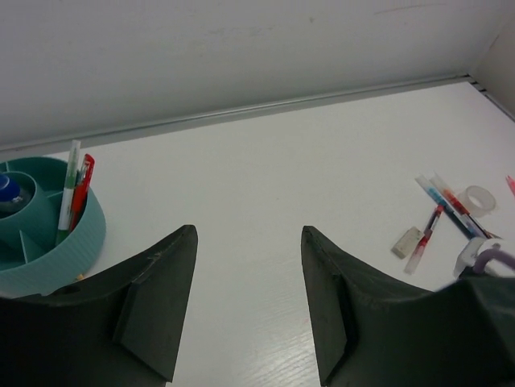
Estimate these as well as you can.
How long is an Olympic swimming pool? 50 metres
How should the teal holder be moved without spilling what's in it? Keep it upright and lift it slowly with a steady grip.
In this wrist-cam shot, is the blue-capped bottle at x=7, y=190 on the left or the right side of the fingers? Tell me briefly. It's left for the blue-capped bottle at x=7, y=190.
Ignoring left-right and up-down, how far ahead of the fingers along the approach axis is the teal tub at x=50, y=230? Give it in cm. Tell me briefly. That'd be 10.8 cm.
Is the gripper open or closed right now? It's open.
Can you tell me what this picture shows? Two dark gripper fingers reach over a white table with a round teal holder on the left and some pens and other small items on the right.
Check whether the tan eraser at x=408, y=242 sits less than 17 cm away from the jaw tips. nope
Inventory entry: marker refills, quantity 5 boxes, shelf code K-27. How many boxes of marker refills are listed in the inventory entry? The entry lists 5 boxes of marker refills.
